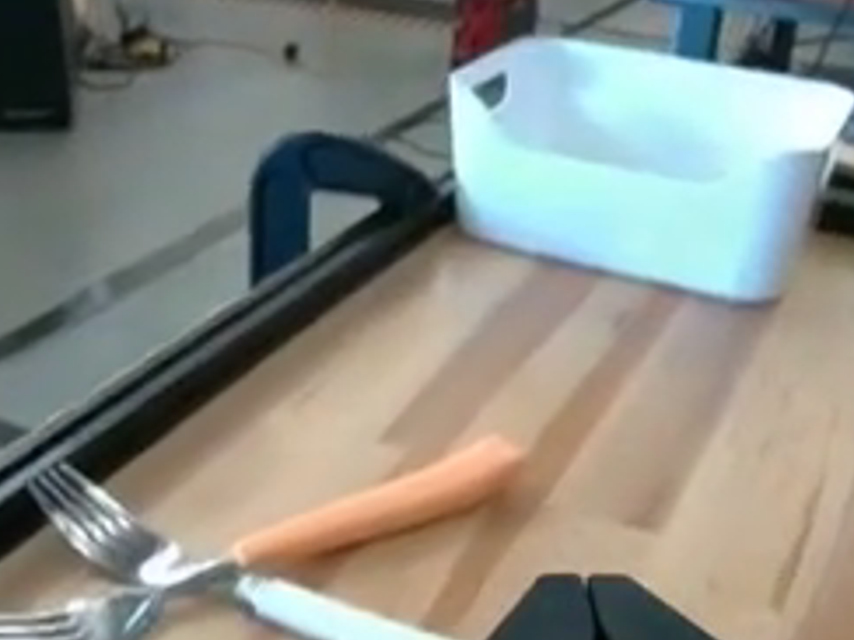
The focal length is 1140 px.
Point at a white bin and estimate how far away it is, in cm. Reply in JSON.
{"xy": [631, 138], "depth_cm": 67.8}
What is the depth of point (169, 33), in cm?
445.3
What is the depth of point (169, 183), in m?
3.173
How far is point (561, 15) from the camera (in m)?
4.336
